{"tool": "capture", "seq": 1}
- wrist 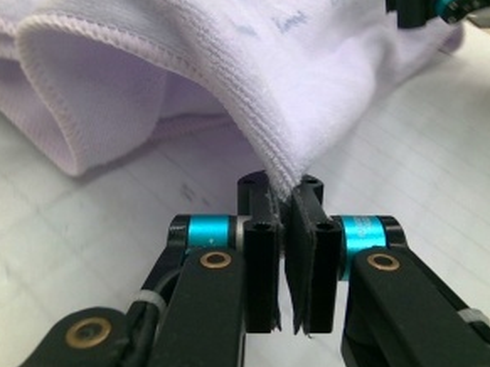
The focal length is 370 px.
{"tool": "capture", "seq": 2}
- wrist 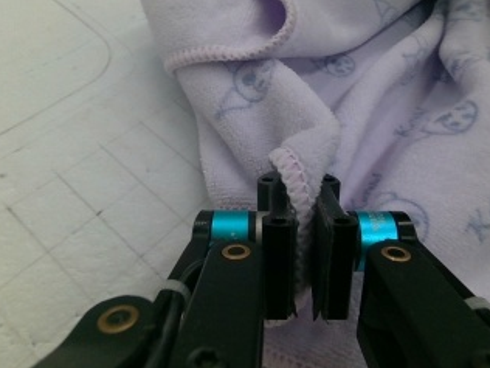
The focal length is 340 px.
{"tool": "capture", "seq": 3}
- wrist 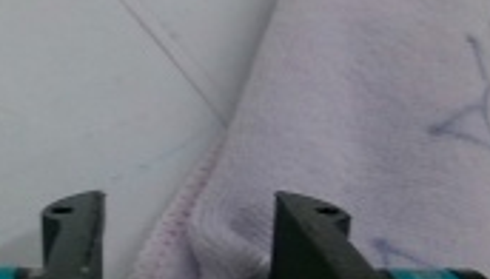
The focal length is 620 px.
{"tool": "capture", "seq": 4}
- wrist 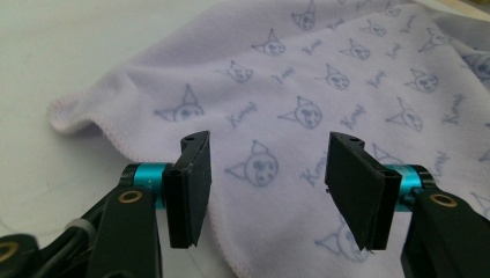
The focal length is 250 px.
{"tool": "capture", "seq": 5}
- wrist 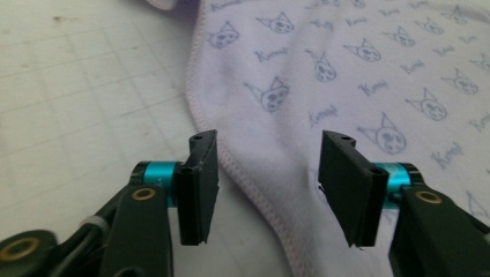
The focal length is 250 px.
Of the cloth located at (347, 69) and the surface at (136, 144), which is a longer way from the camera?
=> cloth located at (347, 69)
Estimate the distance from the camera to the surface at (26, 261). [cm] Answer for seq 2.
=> 11.4
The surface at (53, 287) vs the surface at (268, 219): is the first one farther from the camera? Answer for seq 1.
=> yes
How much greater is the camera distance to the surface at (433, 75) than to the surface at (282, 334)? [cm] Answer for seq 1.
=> 15.8
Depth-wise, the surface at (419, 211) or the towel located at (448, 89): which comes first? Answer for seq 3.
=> surface at (419, 211)
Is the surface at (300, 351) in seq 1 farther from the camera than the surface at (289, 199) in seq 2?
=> yes
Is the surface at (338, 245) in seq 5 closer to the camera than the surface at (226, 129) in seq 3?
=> yes
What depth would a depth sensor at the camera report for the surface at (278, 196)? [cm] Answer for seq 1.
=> 9.8
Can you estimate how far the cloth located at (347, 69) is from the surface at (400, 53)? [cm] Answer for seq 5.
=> 6.7
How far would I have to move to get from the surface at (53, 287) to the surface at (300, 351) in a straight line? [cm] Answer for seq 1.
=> 9.1
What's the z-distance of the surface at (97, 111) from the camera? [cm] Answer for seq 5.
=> 12.4
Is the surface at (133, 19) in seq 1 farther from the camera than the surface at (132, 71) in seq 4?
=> no
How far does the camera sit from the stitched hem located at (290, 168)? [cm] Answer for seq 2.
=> 9.7
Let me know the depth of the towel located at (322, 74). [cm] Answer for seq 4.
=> 20.2
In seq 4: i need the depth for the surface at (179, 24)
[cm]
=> 22.1
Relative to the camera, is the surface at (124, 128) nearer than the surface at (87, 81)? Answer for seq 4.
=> yes
